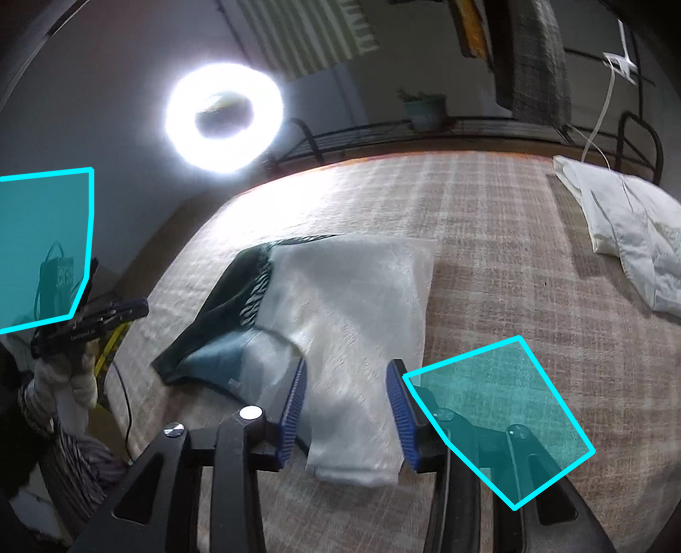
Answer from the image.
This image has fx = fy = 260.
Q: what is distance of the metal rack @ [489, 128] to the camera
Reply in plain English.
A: It's about 0.621m away.
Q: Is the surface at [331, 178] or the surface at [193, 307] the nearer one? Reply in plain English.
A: Looks like the surface at [193, 307].
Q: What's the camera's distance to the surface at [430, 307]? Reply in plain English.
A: Somewhere near 0.216m.
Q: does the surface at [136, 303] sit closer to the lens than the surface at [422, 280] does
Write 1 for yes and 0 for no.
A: 0
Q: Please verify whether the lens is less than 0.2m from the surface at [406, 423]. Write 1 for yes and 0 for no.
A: 1
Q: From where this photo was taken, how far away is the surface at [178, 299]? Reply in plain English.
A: I'd estimate 0.407m.
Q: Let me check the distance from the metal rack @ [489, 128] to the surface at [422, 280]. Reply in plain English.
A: Best guess: 0.774m.
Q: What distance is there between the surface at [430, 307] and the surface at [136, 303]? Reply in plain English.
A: It comes to 0.333m.
